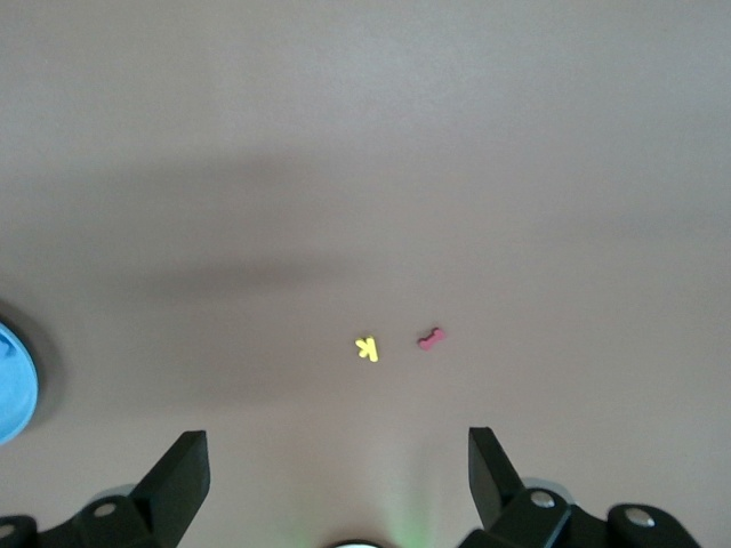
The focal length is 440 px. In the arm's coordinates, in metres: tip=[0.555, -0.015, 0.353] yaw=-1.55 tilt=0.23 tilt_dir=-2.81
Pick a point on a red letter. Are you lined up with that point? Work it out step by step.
Red letter: at (431, 338)
Going straight down, the gripper lands at: (331, 225)
Gap right in the image: about 0.119 m
Gap up in the image: about -0.149 m
Image right, in the arm's axes = (cos(yaw), sin(yaw)) = (cos(-1.55), sin(-1.55)) = (0.021, -1.000)
Image up, in the arm's axes = (-sin(yaw), cos(yaw)) = (1.000, 0.021)
Move = gap right * image right + gap up * image up = 0.119 * (0.021, -1.000) + (-0.149) * (1.000, 0.021) = (-0.147, -0.122) m
Target = tip + move = (0.555, -0.015) + (-0.147, -0.122) = (0.408, -0.137) m
Distance to move = sqrt((-0.147)^2 + (-0.122)^2) = 0.191 m
Lined up (within 0.02 m)? 0.191 >= 0.02, so no
